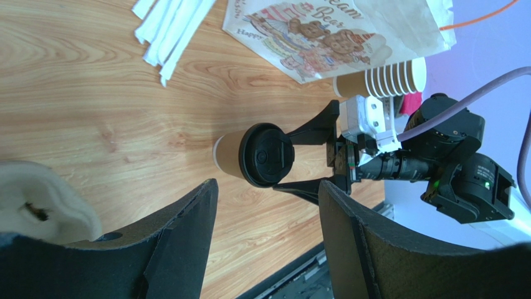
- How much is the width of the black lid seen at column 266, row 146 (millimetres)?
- 81mm.
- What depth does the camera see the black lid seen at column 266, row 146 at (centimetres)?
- 35.5cm.
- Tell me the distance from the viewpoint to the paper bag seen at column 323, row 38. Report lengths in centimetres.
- 41.2cm.
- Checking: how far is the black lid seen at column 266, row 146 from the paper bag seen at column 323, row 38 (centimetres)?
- 19.6cm.
